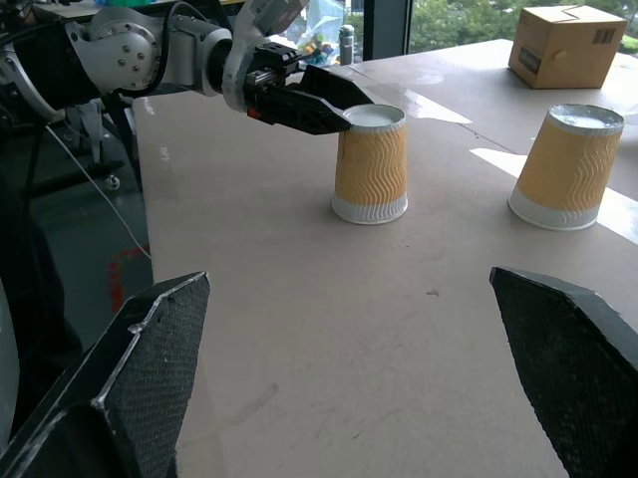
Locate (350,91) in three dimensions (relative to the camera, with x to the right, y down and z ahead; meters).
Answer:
(0.033, -0.138, 0.358)

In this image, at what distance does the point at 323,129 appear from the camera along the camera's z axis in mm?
314

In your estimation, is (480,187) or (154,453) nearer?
(154,453)

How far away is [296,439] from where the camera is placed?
204mm

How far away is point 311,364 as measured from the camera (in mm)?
239

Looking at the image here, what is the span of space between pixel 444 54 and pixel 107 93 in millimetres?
649

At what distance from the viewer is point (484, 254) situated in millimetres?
309

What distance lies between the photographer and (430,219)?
13.76 inches

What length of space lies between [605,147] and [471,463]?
250 millimetres

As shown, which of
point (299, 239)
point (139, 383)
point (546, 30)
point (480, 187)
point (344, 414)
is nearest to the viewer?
point (139, 383)

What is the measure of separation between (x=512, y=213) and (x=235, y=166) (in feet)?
0.947

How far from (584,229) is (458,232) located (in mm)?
106

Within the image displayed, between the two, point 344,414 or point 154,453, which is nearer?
point 154,453

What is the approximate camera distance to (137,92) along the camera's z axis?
342 millimetres

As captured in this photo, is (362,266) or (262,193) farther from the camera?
(262,193)

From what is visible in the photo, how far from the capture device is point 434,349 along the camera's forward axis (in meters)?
0.243

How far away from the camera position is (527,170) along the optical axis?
13.17 inches

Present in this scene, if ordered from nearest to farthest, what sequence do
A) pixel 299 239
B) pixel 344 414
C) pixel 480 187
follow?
pixel 344 414 → pixel 299 239 → pixel 480 187

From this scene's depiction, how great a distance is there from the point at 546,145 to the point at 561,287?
11.29 inches

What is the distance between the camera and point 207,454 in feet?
0.657

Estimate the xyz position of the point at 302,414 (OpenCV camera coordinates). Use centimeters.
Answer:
(-0.7, 9.6, 21.5)

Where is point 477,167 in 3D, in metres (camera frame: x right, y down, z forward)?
(0.173, -0.078, 0.415)

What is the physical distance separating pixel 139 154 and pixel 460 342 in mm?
430
